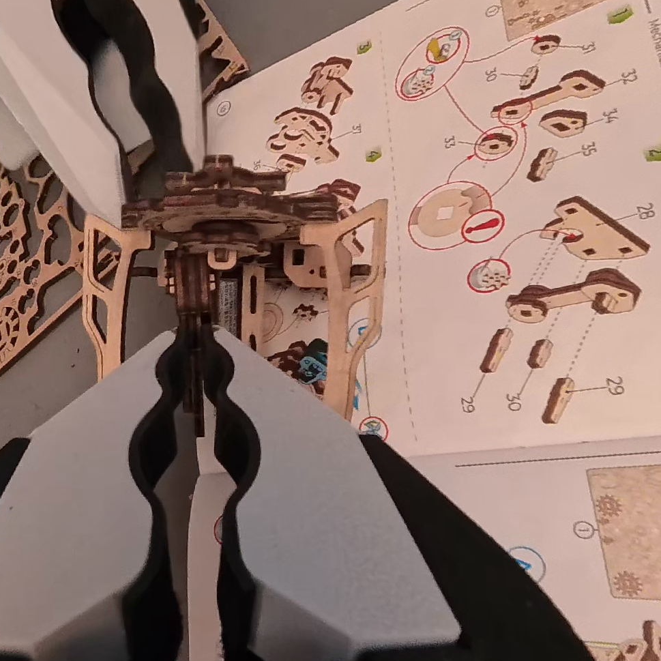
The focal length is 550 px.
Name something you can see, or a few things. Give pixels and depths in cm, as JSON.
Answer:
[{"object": "punched-out wooden sheet", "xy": [8, 264], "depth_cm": 24.7}]

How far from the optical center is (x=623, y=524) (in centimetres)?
12.9

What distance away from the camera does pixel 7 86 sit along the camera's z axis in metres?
0.143

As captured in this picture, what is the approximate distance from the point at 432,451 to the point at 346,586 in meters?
0.080

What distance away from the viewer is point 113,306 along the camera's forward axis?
0.474 ft

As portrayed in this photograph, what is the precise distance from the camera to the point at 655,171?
15.3cm

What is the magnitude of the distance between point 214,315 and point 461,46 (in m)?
0.114

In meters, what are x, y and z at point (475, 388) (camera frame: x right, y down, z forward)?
(0.033, 0.016, 0.148)

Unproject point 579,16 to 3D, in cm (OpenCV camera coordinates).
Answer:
(6.2, -8.2, 17.7)

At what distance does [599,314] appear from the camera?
0.145 m

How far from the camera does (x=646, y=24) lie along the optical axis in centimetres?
16.9

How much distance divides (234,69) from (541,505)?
18.5 cm

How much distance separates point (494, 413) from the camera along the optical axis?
14.5cm

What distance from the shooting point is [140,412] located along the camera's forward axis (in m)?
0.095
